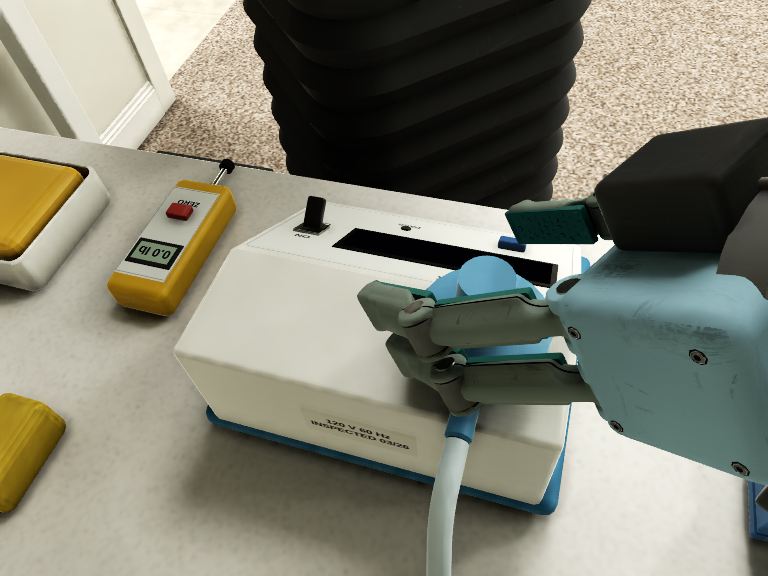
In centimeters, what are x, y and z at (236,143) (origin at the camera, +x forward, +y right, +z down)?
(200.2, -48.5, -47.5)

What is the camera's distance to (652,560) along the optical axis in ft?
1.19

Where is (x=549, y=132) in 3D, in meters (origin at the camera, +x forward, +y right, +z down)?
(0.802, 0.218, -0.205)

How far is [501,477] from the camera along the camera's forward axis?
346mm

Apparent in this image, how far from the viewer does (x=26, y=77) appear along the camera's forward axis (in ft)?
4.87

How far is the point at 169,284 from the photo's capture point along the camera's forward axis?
48.1 centimetres

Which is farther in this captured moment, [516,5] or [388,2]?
[516,5]

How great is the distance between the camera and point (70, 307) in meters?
0.51

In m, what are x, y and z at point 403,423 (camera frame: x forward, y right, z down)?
(0.327, 0.010, 0.073)

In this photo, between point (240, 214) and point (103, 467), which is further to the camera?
point (240, 214)

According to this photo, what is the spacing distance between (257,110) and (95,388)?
178.9 cm

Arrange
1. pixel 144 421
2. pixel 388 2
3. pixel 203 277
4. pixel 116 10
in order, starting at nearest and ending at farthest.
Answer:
pixel 144 421 → pixel 203 277 → pixel 388 2 → pixel 116 10

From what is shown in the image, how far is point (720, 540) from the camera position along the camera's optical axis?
366mm

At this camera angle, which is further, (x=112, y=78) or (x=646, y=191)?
(x=112, y=78)

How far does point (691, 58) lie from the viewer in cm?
208.9

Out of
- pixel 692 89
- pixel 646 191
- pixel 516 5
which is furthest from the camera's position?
pixel 692 89

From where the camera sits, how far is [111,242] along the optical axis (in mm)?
554

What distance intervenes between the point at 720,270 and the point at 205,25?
267.3 centimetres

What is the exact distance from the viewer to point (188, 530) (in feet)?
1.29

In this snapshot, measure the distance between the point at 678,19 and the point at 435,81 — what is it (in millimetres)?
2035

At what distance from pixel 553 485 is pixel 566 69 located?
1.858 ft

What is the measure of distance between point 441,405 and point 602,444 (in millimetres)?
156

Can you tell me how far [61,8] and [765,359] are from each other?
194.7 cm
